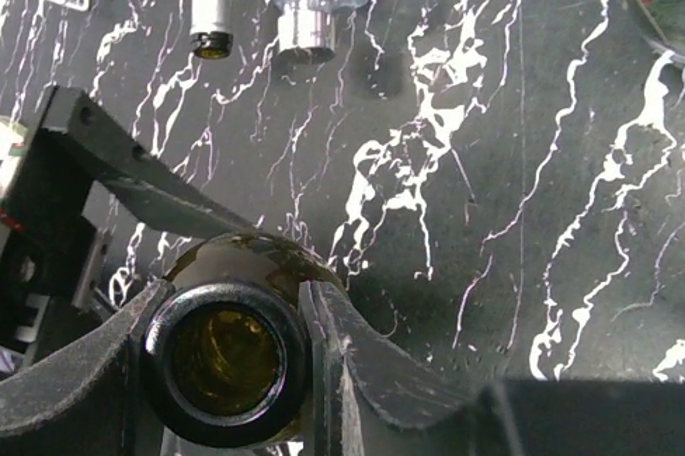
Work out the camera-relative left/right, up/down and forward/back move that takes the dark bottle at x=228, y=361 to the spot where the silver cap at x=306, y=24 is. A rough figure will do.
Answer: right 1 in, up 5 in, forward 9 in
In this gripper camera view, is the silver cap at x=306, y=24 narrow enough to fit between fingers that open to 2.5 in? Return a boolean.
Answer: true
